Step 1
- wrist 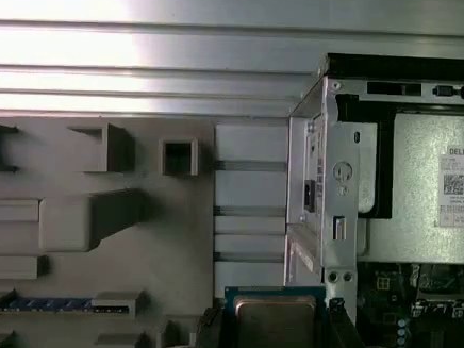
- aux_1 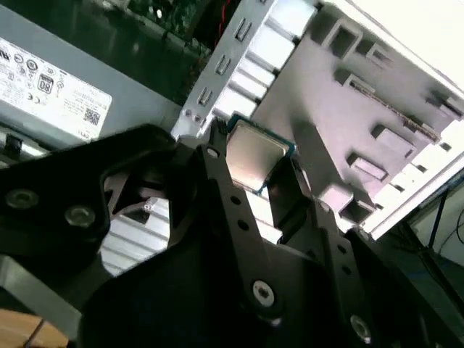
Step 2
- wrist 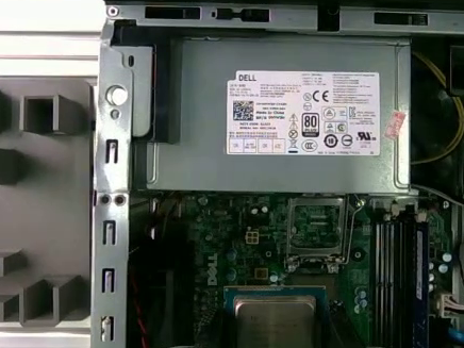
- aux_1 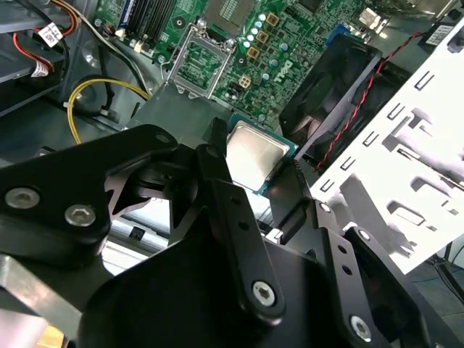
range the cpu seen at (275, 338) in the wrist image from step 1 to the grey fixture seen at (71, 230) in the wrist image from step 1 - 13cm
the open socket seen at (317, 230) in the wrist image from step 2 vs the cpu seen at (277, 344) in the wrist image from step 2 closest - the cpu
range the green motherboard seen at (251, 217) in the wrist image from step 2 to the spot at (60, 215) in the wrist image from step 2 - 17cm
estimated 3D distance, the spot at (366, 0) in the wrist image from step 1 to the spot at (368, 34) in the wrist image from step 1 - 3cm
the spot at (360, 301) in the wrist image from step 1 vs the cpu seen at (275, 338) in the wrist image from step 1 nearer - the cpu seen at (275, 338) in the wrist image from step 1
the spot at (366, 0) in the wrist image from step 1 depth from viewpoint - 37cm
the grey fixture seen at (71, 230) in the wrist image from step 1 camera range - 23cm
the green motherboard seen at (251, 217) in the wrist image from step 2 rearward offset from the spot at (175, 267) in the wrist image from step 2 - 14cm
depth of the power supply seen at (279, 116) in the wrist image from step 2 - 21cm
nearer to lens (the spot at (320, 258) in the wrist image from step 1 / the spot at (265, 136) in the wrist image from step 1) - the spot at (320, 258) in the wrist image from step 1
